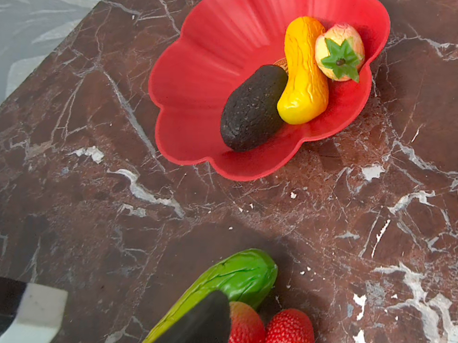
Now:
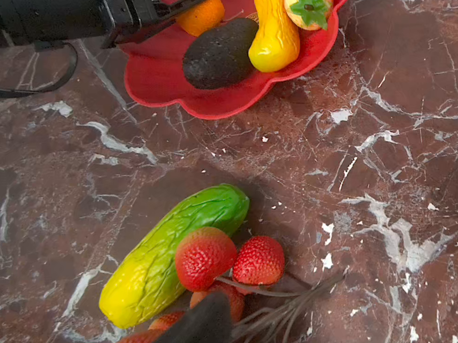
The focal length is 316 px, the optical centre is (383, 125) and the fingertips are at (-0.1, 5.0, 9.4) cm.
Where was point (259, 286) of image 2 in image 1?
out of view
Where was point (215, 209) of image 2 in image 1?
[243, 280]
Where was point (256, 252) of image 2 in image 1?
[285, 333]
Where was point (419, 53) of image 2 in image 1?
[455, 105]
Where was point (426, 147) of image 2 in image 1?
out of view
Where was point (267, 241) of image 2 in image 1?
[297, 317]
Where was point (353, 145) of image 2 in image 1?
[385, 205]
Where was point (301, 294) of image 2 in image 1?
out of view
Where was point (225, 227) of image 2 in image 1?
[253, 299]
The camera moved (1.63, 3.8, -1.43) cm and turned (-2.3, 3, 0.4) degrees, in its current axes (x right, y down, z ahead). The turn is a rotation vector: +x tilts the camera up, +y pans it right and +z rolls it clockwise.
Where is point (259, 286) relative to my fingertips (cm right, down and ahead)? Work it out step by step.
Match in image 1: out of view, so can't triangulate
Depth by eye ≈ 23.4 cm
Right of the camera ≈ -9.2 cm
Down from the camera ≈ 11.2 cm
Offset = (right, down, depth) - fingertips = (-9.2, 11.2, 23.4) - (-0.1, 5.0, 9.4) = (-9.1, 6.2, 14.0) cm
Would closing now pinch that exact spot? no
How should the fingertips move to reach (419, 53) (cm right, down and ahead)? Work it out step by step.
Match in image 1: (455, 105)
Lens distortion: small, but non-square pixels can throw off triangulation
Depth by eye ≈ 32.5 cm
Right of the camera ≈ 3.8 cm
Down from the camera ≈ -6.9 cm
Offset = (right, down, depth) - fingertips = (3.8, -6.9, 32.5) - (-0.1, 5.0, 9.4) = (3.9, -11.9, 23.1) cm
Would closing now pinch that exact spot? no
